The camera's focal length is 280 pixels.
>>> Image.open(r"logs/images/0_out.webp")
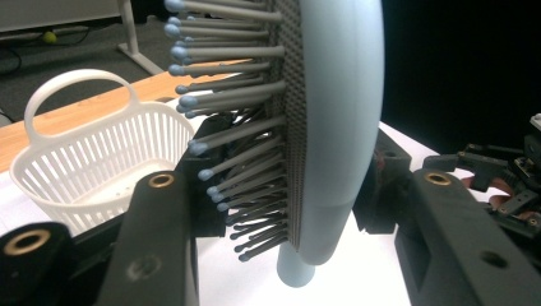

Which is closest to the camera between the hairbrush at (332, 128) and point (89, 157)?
The hairbrush at (332, 128) is closer.
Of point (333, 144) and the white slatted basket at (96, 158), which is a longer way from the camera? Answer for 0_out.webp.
My answer is the white slatted basket at (96, 158).
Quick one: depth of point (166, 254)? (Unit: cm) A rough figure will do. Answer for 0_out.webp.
I'd say 5 cm.
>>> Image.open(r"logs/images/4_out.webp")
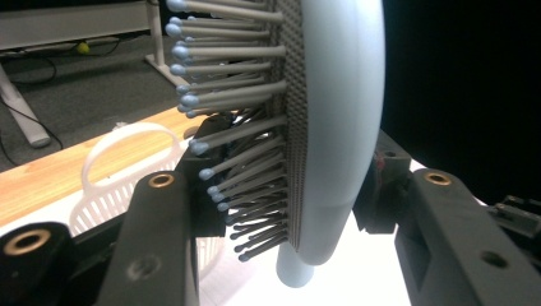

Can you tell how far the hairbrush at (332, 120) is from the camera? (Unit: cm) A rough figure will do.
6 cm, roughly.
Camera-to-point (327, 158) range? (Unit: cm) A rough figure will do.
7 cm from the camera.
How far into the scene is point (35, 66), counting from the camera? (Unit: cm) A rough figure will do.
The depth is 146 cm.
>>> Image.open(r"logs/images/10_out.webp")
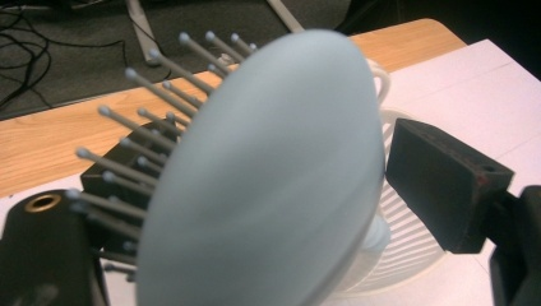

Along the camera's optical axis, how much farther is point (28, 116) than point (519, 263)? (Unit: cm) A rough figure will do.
Roughly 21 cm farther from the camera.
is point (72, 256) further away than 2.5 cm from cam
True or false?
true
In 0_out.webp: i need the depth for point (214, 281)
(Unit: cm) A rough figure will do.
Point (214, 281) sits about 26 cm away.
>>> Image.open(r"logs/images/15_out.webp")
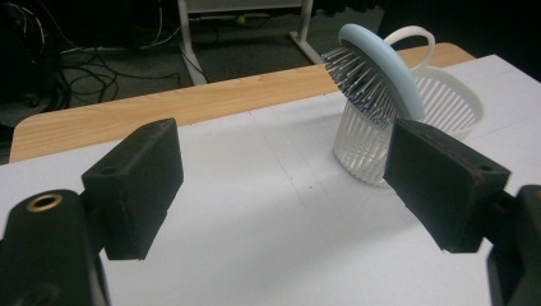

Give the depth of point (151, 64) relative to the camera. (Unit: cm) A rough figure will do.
148 cm from the camera.
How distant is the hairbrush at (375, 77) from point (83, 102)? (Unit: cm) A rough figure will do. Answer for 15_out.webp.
The distance is about 142 cm.
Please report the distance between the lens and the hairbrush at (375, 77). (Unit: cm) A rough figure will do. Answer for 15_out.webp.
Its depth is about 19 cm.
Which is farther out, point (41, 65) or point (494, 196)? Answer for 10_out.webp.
The farther one is point (41, 65).
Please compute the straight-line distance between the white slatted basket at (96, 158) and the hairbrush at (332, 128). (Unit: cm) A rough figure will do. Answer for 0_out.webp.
Estimated: 27 cm.
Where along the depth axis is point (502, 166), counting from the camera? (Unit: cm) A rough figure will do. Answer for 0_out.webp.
About 30 cm.
